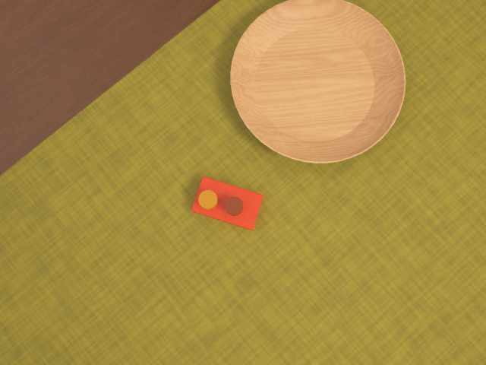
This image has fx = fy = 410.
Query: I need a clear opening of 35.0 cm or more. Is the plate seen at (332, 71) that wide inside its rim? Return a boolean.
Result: False
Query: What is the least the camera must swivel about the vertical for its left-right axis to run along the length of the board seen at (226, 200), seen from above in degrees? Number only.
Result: 17
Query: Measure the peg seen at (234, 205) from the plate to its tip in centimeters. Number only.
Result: 1.1
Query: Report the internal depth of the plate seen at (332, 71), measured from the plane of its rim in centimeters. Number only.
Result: 2.2
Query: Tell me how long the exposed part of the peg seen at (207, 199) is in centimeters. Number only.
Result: 1.1
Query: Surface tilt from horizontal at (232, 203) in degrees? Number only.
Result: 0
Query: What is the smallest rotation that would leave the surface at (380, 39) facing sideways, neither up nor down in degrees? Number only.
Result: 53
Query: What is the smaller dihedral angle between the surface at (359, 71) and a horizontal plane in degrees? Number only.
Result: 0
